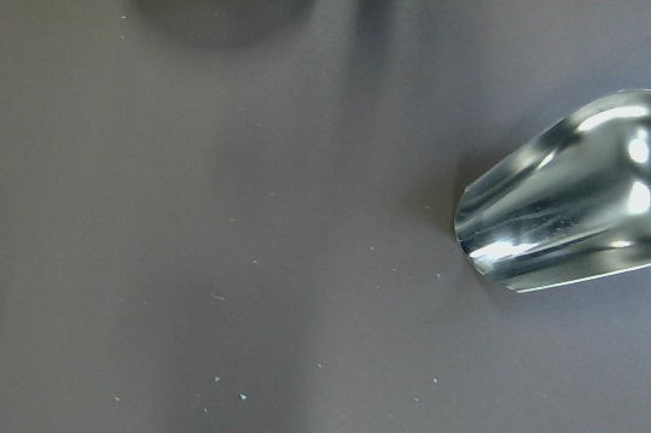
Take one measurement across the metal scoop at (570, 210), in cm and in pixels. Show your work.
Real size: about 9.2 cm
Opposite edges: (552, 127), (585, 279)
Apparent size = sqrt((585 - 552)^2 + (279 - 127)^2) = 156 px
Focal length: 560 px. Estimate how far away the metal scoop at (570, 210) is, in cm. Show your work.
Distance = focal length * real size / apparent size = 560 * 9.2 / 156 = 33.0 cm
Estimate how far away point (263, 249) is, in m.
0.358
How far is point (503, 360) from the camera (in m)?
0.339
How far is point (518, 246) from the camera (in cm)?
33.3
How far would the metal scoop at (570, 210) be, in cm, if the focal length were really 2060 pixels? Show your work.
Distance = focal length * real size / apparent size = 2060 * 9.2 / 156 = 121.5 cm
